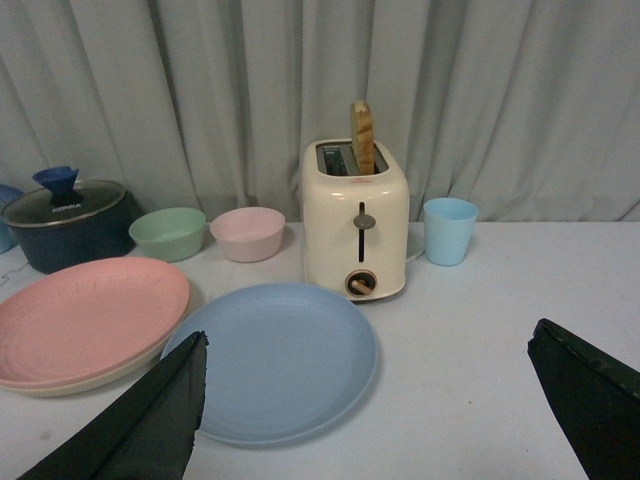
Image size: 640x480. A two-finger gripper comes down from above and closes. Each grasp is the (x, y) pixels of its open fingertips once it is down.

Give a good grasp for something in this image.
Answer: [[416, 220], [478, 229]]

